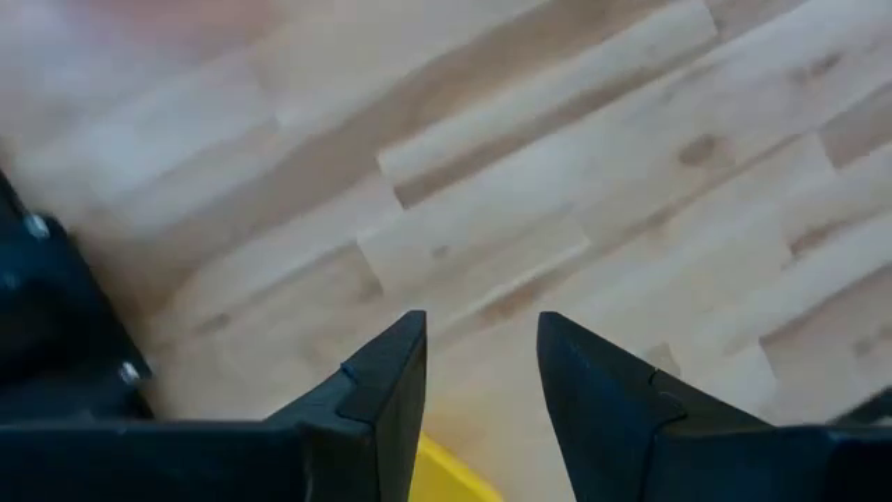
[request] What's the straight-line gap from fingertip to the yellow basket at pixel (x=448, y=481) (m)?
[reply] 0.267 m.
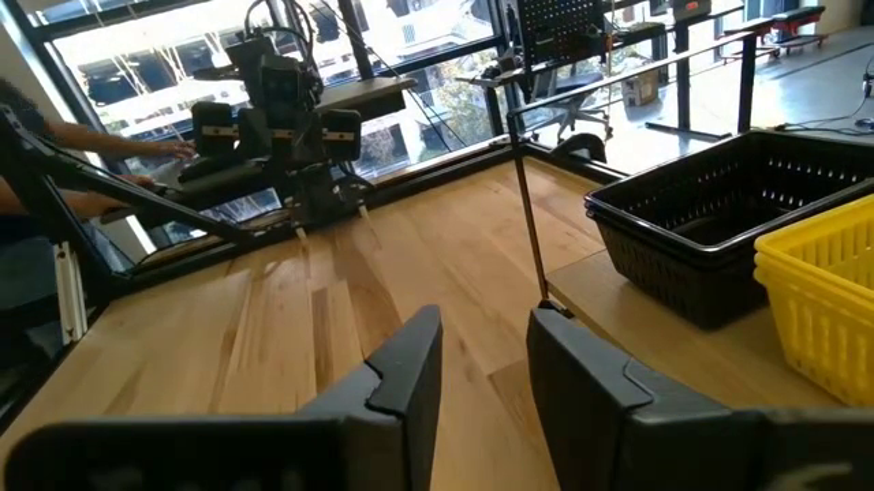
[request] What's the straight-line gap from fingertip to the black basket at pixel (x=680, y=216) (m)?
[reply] 0.289 m.
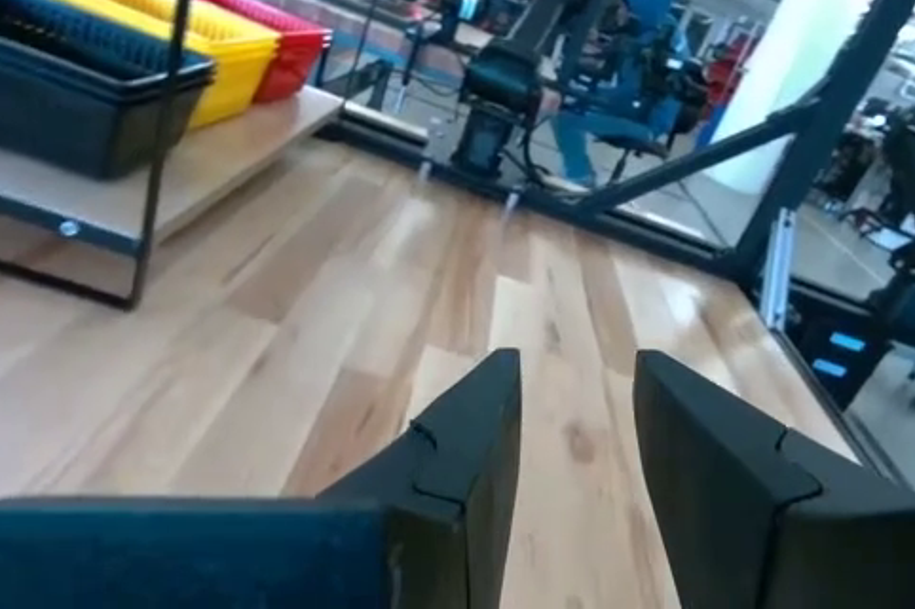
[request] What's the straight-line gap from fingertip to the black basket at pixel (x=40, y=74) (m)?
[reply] 0.354 m.
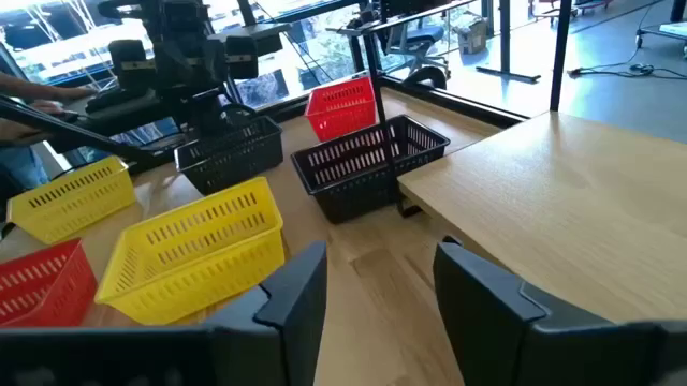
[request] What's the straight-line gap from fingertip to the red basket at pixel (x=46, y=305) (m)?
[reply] 0.321 m.
